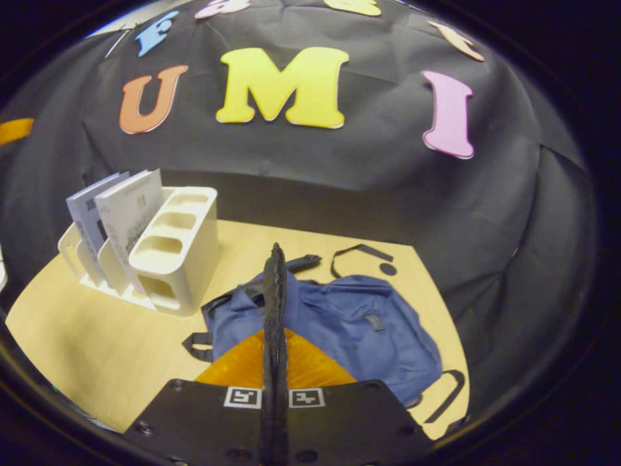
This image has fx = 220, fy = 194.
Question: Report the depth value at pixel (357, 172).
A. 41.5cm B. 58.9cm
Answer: B. 58.9cm

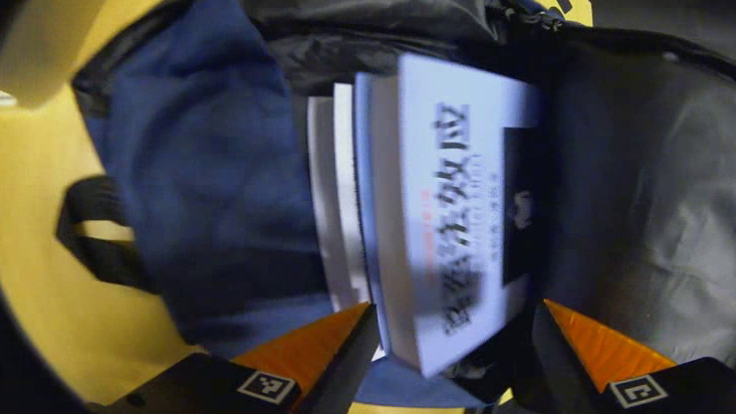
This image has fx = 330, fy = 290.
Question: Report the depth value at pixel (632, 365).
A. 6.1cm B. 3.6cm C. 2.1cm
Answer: A. 6.1cm

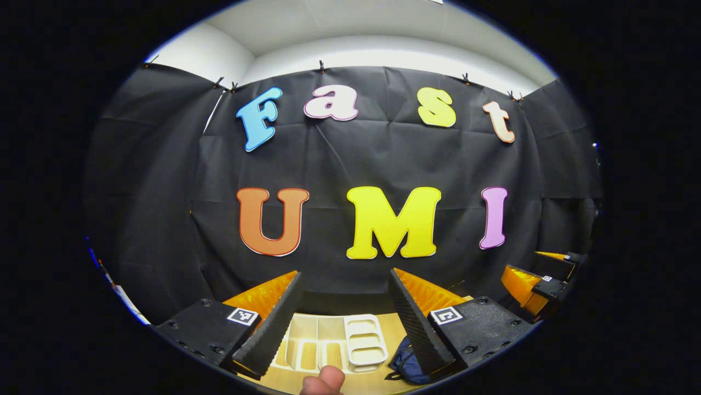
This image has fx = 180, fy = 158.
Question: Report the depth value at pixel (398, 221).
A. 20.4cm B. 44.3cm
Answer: B. 44.3cm

